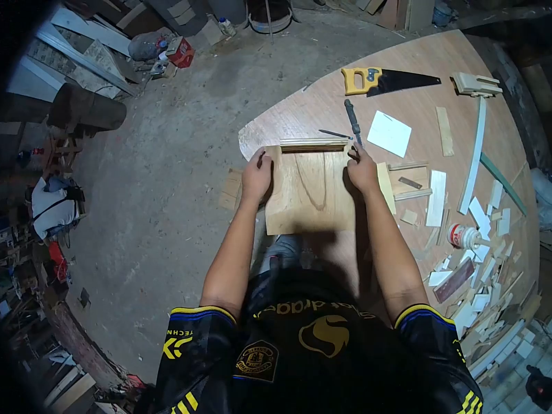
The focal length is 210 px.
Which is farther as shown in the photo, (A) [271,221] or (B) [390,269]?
(A) [271,221]

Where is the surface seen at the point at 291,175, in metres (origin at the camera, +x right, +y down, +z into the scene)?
(0.044, -0.091, 0.612)

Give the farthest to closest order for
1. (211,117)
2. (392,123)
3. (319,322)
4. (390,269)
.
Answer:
(211,117)
(392,123)
(390,269)
(319,322)

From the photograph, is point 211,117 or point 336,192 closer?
point 336,192

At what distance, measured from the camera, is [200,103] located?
1384 mm

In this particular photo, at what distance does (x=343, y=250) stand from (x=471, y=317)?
844mm

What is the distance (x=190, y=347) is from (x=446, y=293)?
0.91 meters

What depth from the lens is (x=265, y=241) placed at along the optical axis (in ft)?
4.67

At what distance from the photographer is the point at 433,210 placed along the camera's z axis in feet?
1.90

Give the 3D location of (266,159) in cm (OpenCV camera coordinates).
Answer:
(-2.5, -11.6, 51.1)

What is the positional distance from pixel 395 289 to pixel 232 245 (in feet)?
1.06

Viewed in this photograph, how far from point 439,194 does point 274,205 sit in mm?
562

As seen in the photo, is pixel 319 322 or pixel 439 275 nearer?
pixel 319 322

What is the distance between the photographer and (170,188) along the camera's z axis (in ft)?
4.85

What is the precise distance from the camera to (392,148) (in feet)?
1.88

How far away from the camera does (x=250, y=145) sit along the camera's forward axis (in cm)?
61.9

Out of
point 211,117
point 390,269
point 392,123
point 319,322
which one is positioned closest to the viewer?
point 319,322

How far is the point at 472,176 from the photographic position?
0.54 meters

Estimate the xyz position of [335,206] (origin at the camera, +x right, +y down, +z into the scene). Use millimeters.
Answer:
(174, -3, 609)

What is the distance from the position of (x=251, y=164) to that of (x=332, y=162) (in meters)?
0.24

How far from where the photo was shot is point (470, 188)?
0.54 m

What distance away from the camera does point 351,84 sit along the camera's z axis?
1.811 feet

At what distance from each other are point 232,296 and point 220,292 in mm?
23
